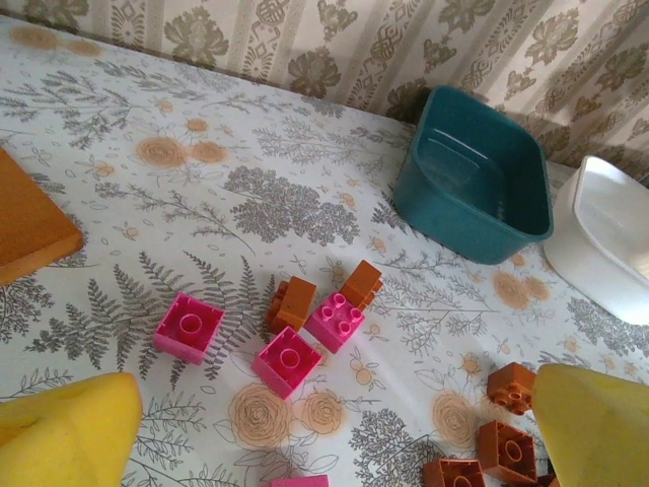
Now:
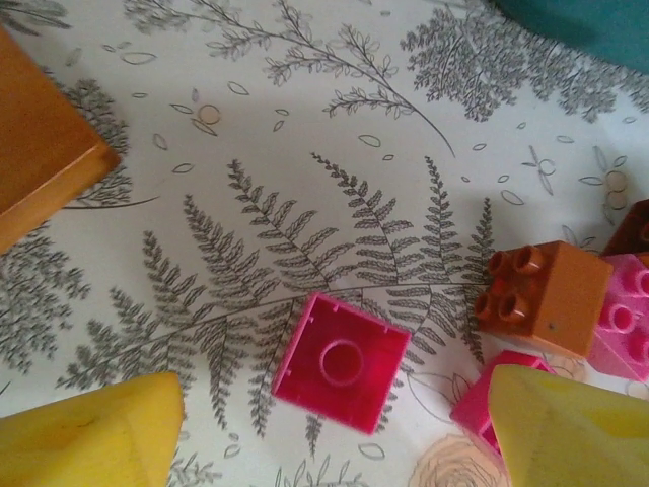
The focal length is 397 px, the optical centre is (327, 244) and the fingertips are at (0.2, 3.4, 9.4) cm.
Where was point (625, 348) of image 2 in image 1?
[333, 327]
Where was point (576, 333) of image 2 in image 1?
[299, 309]
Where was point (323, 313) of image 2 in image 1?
[182, 301]
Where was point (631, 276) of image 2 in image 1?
[332, 296]
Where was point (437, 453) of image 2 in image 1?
[246, 392]
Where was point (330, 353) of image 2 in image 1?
[185, 319]
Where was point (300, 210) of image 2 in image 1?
[175, 274]
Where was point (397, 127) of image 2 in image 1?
[226, 242]
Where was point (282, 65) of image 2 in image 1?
[171, 215]
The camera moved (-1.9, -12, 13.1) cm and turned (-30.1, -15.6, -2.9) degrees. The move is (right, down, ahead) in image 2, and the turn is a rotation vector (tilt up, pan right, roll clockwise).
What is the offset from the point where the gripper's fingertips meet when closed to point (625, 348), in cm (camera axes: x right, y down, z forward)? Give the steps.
In image 1: (333, 327)
Lens distortion: small
With the camera's turn undone = (333, 327) rotated by (30.1, 15.6, 2.9) degrees = (450, 114)
Disparity in y = 114 - 348 = -234 px
Pixels from centre = 114 - 244 = -130 px
Depth = (focal length * move down - pixels from centre * move ahead) / disparity = (397 * (-12) - (-130) * 13.1) / (-234) = (-4764 - (-1703)) / (-234) = -3061 / (-234) = 13.1 cm
Right of the camera: about 10.0 cm
Down from the camera: about 3.5 cm
Offset = (right, down, depth) - fingertips = (10.0, 3.5, 13.1) - (0.2, 3.4, 9.4) = (9.8, 0.1, 3.7) cm
Between the fingers? no
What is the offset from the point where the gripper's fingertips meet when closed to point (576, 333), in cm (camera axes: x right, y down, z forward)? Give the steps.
In image 1: (299, 309)
Lens distortion: small
With the camera's turn undone = (299, 309) rotated by (30.1, 15.6, 2.9) degrees = (415, 92)
Disparity in y = 92 - 333 = -241 px
Pixels from centre = 92 - 244 = -152 px
Depth = (focal length * move down - pixels from centre * move ahead) / disparity = (397 * (-12) - (-152) * 13.1) / (-241) = (-4764 - (-1991.2)) / (-241) = -2772.8 / (-241) = 11.5 cm
Right of the camera = (x - centre x) * depth / focal length = (576 - 327) * 11.5 / 397 = 7.2 cm
Down from the camera = (y - centre y) * depth / focal length = (333 - 244) * 11.5 / 397 = 2.6 cm
Offset = (right, down, depth) - fingertips = (7.2, 2.6, 11.5) - (0.2, 3.4, 9.4) = (7.0, -0.8, 2.1) cm
Between the fingers? no
